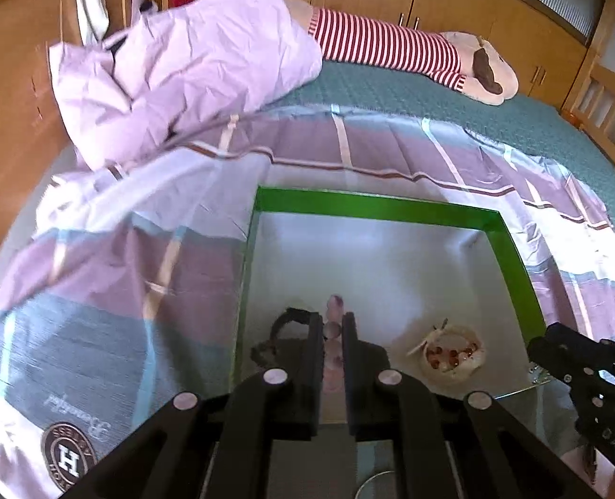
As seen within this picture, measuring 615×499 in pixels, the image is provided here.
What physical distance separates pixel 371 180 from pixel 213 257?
0.795ft

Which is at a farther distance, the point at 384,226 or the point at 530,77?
the point at 530,77

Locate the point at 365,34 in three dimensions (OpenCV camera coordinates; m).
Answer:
(0.162, -0.657, 0.699)

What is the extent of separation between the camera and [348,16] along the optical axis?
696mm

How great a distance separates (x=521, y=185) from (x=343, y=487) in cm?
57.4

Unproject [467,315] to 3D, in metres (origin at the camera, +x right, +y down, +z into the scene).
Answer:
(0.174, 0.074, 0.279)

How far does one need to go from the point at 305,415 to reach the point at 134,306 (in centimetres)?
25.8

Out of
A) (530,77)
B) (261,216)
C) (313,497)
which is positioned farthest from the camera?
(530,77)

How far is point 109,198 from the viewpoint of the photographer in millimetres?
305

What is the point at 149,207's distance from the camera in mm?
317

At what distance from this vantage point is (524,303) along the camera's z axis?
0.232 m

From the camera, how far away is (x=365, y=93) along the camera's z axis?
23.95 inches

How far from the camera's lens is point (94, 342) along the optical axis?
0.226m

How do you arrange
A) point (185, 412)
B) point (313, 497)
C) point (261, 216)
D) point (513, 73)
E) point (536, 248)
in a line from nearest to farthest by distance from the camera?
point (185, 412), point (313, 497), point (261, 216), point (536, 248), point (513, 73)

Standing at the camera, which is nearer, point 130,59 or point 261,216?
point 261,216

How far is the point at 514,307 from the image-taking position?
0.247m

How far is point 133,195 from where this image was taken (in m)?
0.317

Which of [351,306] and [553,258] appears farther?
[553,258]

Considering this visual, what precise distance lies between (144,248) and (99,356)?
0.129 metres

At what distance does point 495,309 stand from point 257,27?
24.49 inches

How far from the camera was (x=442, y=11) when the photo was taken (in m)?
0.754

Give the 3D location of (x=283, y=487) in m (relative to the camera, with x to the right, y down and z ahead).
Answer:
(-0.024, 0.191, 0.175)
